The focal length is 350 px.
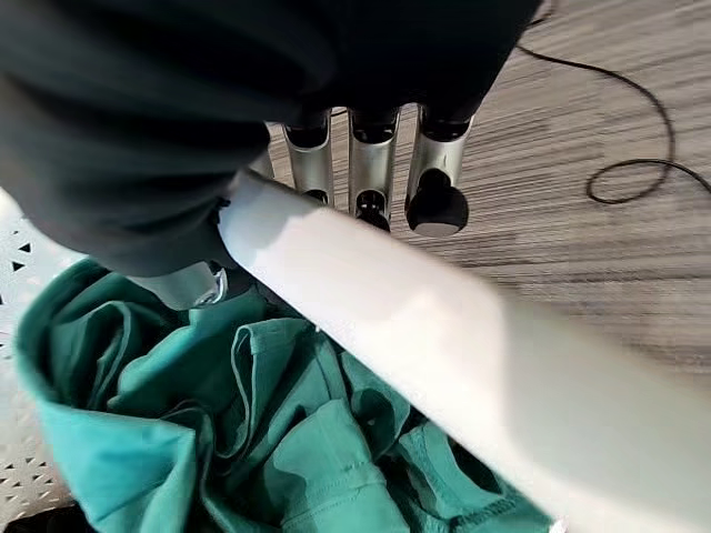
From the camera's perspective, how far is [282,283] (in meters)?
0.082

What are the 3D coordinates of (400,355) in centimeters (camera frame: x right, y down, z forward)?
(1.2, 1.3, 6.4)

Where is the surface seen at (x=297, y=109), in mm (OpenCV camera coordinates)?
(-7, -31, 64)

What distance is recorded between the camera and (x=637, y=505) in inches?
1.89

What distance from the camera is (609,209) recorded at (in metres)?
0.555

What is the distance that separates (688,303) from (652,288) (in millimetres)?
45

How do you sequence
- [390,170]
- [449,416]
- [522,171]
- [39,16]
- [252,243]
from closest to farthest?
[39,16], [449,416], [252,243], [390,170], [522,171]

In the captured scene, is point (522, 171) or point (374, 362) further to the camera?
point (522, 171)

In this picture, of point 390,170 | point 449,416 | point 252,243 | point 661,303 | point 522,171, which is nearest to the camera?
point 449,416

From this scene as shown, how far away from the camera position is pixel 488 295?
62 mm

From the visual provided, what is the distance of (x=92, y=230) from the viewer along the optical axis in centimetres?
6.3

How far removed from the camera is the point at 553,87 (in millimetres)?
635

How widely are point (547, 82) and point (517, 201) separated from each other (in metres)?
0.231

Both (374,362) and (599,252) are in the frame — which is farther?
(599,252)

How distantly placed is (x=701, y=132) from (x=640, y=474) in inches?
28.69

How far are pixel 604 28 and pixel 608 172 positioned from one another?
10.92 inches

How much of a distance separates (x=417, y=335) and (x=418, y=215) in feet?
0.194

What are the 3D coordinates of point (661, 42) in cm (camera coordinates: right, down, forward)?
(53.5, -39.5, 56.1)

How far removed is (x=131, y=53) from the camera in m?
0.041

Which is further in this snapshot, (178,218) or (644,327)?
(644,327)

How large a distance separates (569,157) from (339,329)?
69.6 cm

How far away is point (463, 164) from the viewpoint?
27.40 inches

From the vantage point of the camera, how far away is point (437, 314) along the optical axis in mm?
62
